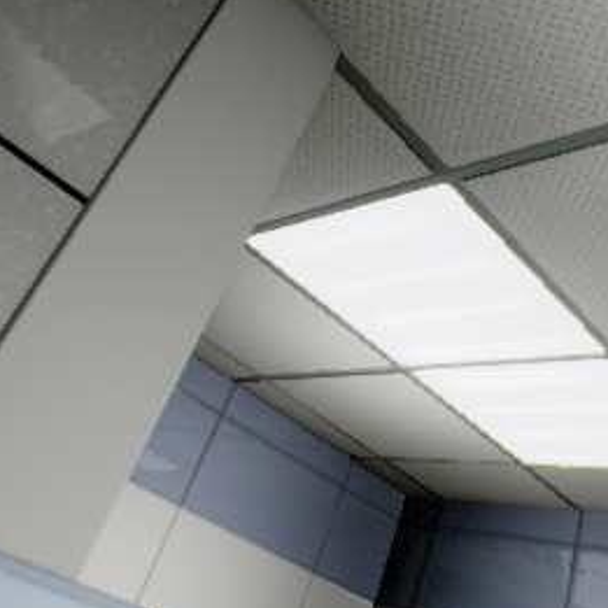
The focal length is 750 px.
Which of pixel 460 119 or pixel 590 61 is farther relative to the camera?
pixel 460 119

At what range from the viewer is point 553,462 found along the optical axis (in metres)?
3.58

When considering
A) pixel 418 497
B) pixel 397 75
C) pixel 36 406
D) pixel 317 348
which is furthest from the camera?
pixel 418 497

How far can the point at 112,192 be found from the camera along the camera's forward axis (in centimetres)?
133

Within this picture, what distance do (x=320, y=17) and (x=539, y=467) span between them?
2.78 metres

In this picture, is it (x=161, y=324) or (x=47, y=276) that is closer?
(x=47, y=276)

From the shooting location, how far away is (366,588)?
4761 millimetres

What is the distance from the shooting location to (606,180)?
5.80 feet

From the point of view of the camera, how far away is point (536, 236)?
6.81 ft

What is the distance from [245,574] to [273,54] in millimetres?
3285

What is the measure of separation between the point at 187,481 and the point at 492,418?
1634 millimetres

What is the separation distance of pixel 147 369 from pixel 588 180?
116 cm

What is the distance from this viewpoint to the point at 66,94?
52.2 inches

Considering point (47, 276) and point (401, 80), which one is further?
point (401, 80)

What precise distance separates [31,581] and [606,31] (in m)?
1.36

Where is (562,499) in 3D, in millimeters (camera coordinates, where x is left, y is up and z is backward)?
(-1417, -1040, -4013)

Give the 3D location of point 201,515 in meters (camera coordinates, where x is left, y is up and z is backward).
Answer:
(0.50, -1.07, -4.08)

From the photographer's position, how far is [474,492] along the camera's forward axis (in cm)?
448

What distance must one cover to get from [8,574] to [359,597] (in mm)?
4020

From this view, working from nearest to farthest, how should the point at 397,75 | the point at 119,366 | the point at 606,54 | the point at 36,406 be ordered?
the point at 36,406
the point at 119,366
the point at 606,54
the point at 397,75

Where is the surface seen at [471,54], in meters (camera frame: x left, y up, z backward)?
(-0.38, 0.56, -1.59)

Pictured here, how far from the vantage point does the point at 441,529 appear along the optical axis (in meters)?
4.70

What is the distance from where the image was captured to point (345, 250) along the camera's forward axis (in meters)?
2.55
